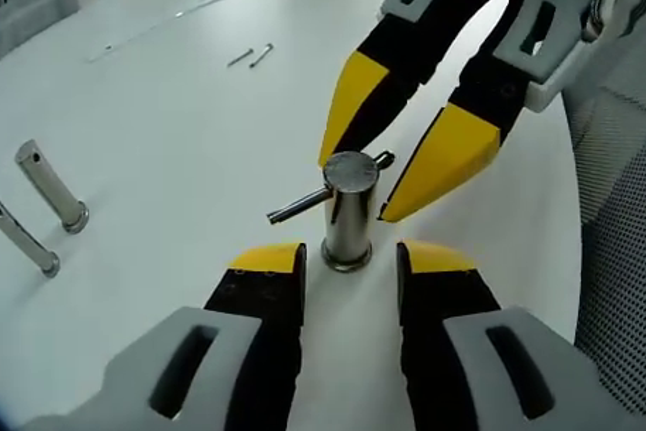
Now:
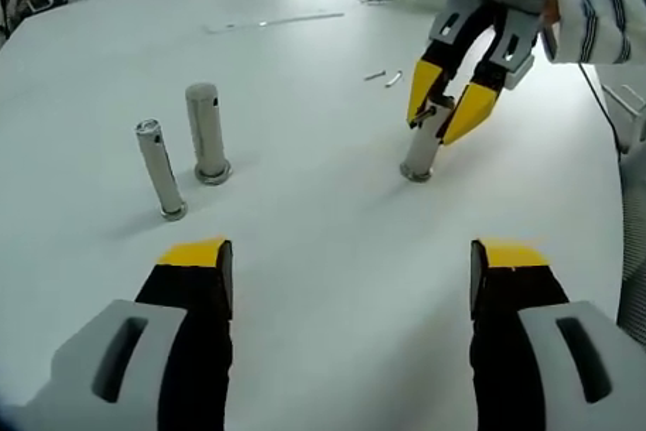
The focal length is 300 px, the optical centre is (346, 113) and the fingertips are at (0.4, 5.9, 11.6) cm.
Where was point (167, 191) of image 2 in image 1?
[34, 252]
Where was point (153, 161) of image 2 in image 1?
[9, 231]
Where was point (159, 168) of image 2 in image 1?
[16, 235]
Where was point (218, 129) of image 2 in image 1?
[57, 180]
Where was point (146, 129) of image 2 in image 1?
out of view
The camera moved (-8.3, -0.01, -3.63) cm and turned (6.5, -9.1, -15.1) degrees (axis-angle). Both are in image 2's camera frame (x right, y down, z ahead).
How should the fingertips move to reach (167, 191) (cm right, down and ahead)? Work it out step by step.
Same point in image 1: (34, 252)
Lens distortion: too large to triangulate
Depth by eye ≈ 14.2 cm
Right of the camera ≈ -10.0 cm
Down from the camera ≈ 4.3 cm
Offset = (right, down, depth) − fingertips = (-10.0, 4.3, 14.2) − (0.4, 5.9, 11.6) = (-10.4, -1.6, 2.6) cm
If I closed now, would that point be between the fingertips? no
